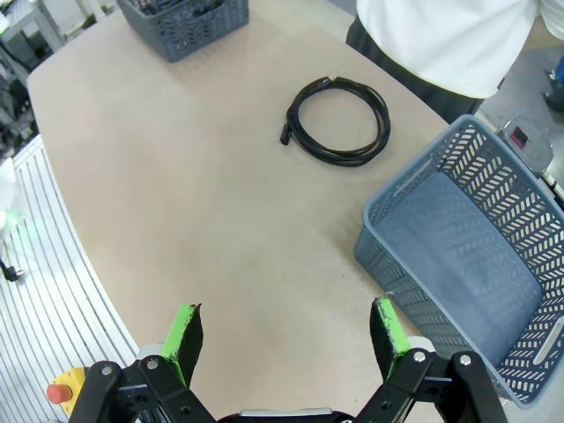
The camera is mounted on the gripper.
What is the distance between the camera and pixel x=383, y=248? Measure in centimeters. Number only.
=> 29.6
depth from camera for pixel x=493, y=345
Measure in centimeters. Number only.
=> 35.5
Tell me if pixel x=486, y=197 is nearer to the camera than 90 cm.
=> Yes
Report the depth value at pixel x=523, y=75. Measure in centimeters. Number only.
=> 168.8
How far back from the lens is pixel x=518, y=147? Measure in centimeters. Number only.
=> 101.0
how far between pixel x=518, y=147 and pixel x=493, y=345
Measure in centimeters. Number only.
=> 103.3
